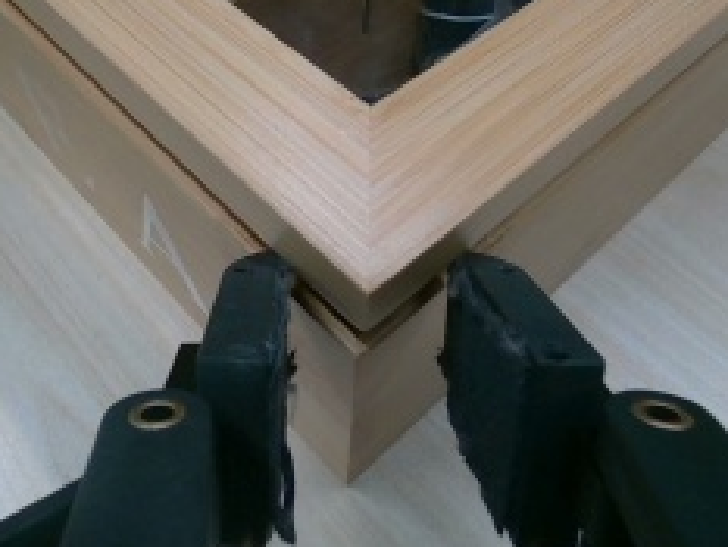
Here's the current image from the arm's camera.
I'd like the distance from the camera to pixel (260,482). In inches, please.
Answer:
Approximately 2.9 inches
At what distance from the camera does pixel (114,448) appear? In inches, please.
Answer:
Approximately 2.4 inches
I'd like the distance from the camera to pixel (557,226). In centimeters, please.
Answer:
Approximately 14.0 centimeters
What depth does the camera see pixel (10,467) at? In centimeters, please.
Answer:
Approximately 16.2 centimeters
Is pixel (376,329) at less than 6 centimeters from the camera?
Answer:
No
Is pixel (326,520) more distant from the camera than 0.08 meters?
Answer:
Yes
